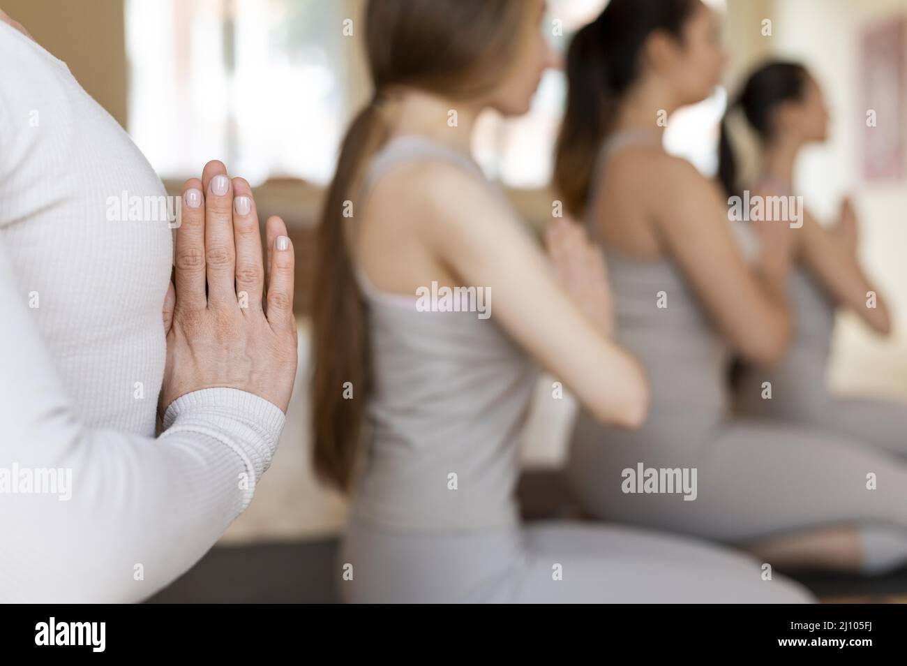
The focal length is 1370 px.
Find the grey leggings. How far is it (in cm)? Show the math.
Location: (543, 565)
Endpoints: (340, 562), (812, 598)
Size in pixels = √((812 - 340)² + (598 - 562)²) = 473 px
True size ≈ 54.5 cm
Depth = focal length × true size / size in pixels = 1370 × 54.5 / 473 = 157.9 cm
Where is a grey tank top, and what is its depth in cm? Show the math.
Location: (439, 398)
Endpoints: (414, 137), (450, 526)
Size in pixels = √((450 - 414)² + (526 - 137)²) = 391 px
True size ≈ 45.4 cm
Depth = focal length × true size / size in pixels = 1370 × 45.4 / 391 = 159.1 cm
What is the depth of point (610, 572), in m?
1.558
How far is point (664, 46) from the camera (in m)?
2.095
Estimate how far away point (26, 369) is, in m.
0.961
